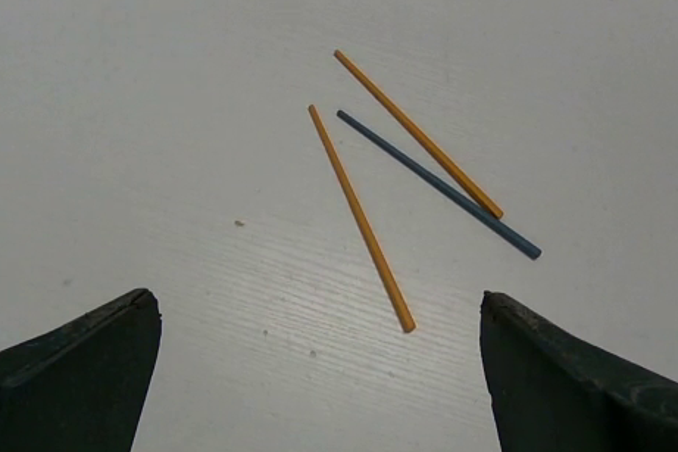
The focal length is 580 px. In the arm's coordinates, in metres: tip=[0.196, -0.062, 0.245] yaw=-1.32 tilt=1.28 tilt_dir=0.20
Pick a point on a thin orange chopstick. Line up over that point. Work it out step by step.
Thin orange chopstick: at (402, 311)
Spot straight below the gripper: (272, 406)
Error right in the picture ≈ 0.086 m
Error up in the picture ≈ 0.064 m
Picture right, in the arm's axes = (cos(yaw), sin(yaw)) = (cos(-1.32), sin(-1.32)) = (0.248, -0.969)
Picture up, in the arm's axes = (-sin(yaw), cos(yaw)) = (0.969, 0.248)
Move = error right · picture right + error up · picture up = 0.086 · (0.248, -0.969) + 0.064 · (0.969, 0.248) = (0.083, -0.067) m
Target = tip + move = (0.196, -0.062) + (0.083, -0.067) = (0.279, -0.129) m
Length of the move = √(0.083² + (-0.067)²) = 0.107 m
Lined up to begin with (within 0.02 m)? 0.107 ≥ 0.02, so no
